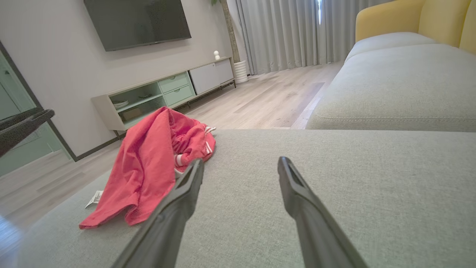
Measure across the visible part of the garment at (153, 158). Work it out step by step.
Actual size ~ 28.2 cm
Edges: (81, 228), (194, 119)
Apparent size = sqrt((194 - 81)**2 + (228 - 119)**2) = 157 px
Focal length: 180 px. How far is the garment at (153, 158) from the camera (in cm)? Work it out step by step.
Distance from the camera = focal length * actual size / apparent size = 180 * 28.2 / 157 = 32.3 cm
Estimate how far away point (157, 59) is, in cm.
228.7
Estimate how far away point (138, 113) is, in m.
2.040
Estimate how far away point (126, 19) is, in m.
1.866
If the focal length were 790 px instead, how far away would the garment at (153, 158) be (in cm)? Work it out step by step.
Distance from the camera = focal length * actual size / apparent size = 790 * 28.2 / 157 = 141.9 cm
